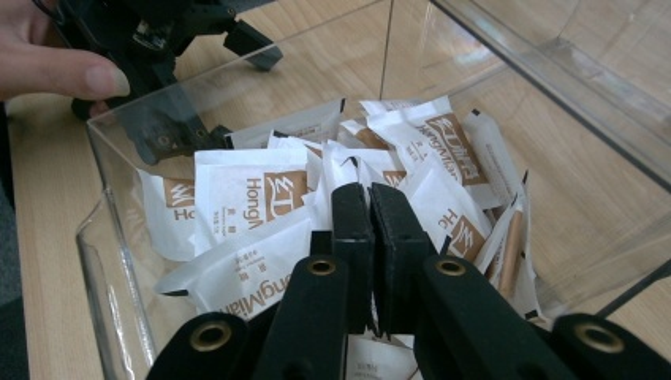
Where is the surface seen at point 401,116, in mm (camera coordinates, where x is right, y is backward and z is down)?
(36, -184, -39)

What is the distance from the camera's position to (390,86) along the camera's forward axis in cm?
20.6

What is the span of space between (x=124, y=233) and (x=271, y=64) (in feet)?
0.306

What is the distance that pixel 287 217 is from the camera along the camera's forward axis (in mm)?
133

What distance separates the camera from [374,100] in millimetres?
198

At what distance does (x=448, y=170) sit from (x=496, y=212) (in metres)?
0.029

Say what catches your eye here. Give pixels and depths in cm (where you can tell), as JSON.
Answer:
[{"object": "white sachet", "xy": [336, 170], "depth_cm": 14.5}, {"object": "box wall", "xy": [554, 119]}]

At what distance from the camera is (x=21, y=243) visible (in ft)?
0.700

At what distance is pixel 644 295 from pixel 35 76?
0.333 meters

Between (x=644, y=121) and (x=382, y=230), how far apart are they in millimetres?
273

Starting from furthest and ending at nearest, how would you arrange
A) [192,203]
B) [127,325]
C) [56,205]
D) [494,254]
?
[56,205] > [192,203] > [494,254] > [127,325]

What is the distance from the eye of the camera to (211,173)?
15.1 cm

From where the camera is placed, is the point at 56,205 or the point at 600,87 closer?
the point at 56,205

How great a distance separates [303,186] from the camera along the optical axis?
6.05 inches

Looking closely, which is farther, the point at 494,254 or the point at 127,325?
the point at 494,254

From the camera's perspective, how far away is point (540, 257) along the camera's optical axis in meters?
0.199

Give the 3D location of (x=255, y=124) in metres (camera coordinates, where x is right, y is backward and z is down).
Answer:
(-0.041, -0.179, -0.034)

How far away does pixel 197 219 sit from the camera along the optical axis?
144mm
